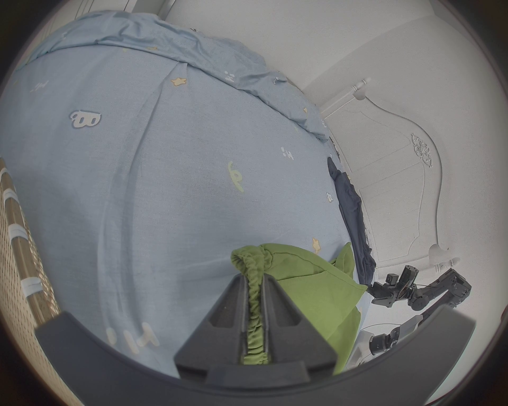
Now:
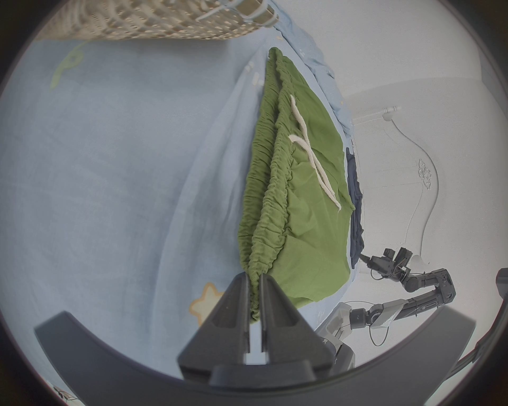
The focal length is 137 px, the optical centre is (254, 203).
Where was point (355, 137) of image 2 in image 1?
[333, 132]
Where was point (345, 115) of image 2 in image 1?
[314, 121]
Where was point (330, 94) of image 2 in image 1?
[288, 109]
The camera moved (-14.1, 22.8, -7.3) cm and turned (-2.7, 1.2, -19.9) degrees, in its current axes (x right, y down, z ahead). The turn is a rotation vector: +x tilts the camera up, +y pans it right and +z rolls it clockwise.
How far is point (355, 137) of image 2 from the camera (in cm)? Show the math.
Match in image 1: (333, 132)
Lens distortion: too large to triangulate
Depth by eye: about 101.0 cm
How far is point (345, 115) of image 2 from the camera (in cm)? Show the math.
Match in image 1: (314, 121)
Lens distortion: too large to triangulate
Depth by eye: about 63.8 cm
